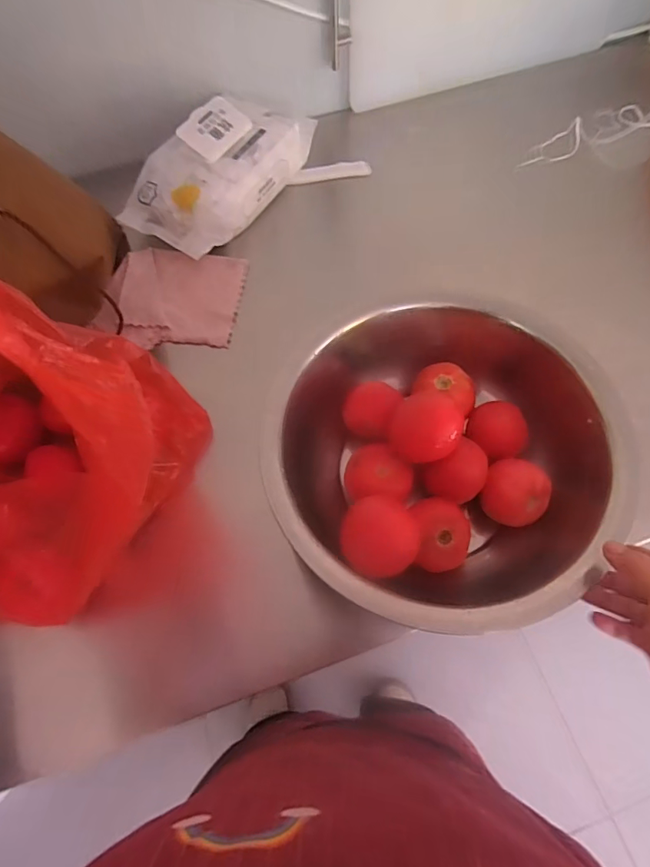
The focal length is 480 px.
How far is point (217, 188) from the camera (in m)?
0.62
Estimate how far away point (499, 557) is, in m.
0.43
